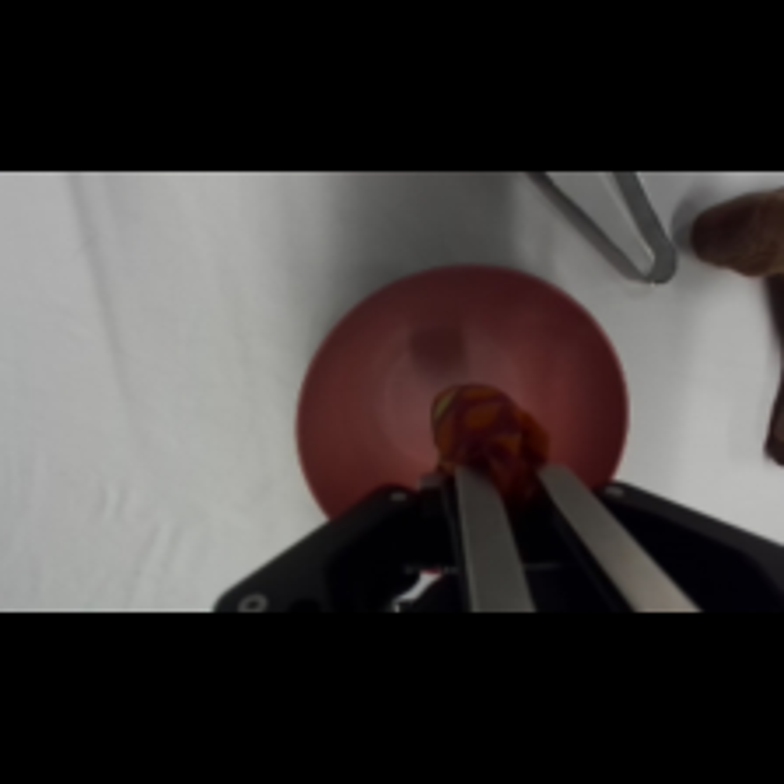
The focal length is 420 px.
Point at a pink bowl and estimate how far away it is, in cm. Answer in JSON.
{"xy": [390, 390], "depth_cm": 27.4}
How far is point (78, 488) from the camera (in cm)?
29.6
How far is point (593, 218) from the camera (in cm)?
24.6
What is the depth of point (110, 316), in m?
0.262
